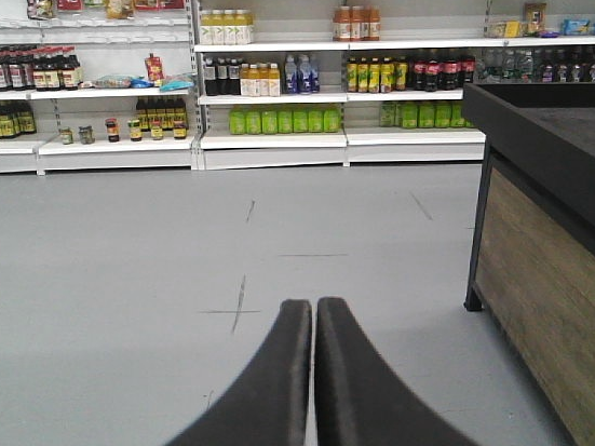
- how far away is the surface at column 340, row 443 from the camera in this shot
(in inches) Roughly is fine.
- 3 in.
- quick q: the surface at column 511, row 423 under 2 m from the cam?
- Yes
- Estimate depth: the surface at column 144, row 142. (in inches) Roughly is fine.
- Somewhere near 129 in.
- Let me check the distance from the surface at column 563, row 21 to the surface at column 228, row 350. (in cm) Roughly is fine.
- About 297 cm.
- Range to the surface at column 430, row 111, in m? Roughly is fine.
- Roughly 3.36 m.
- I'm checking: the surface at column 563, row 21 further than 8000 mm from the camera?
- No
